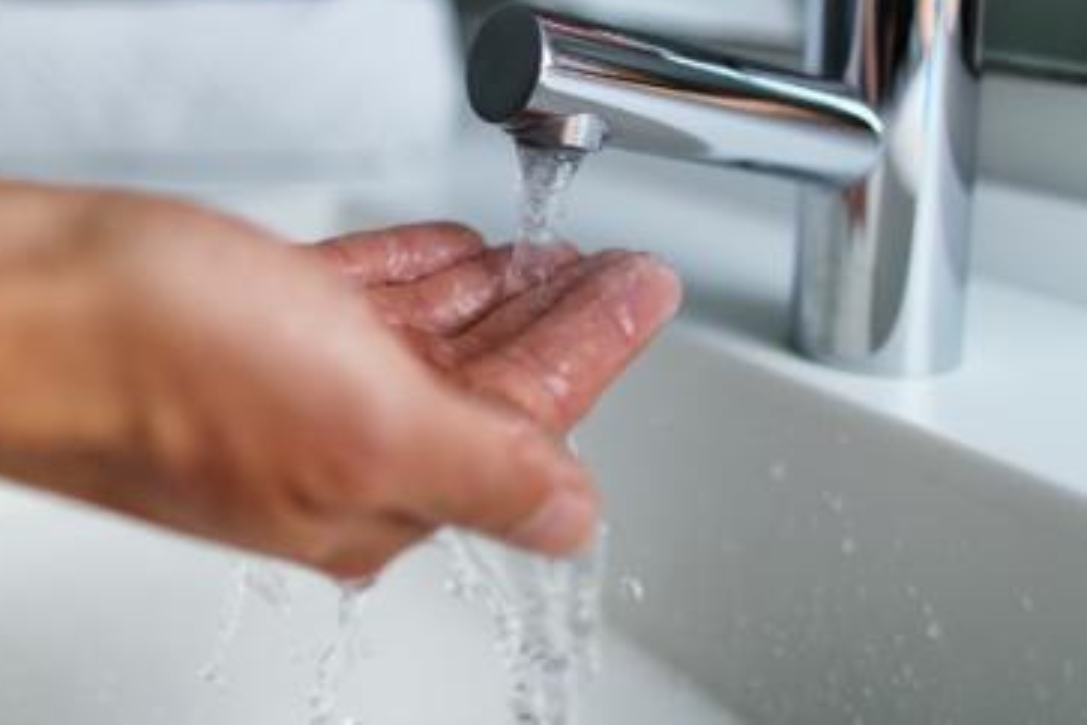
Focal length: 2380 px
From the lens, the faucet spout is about 72.7 cm away.
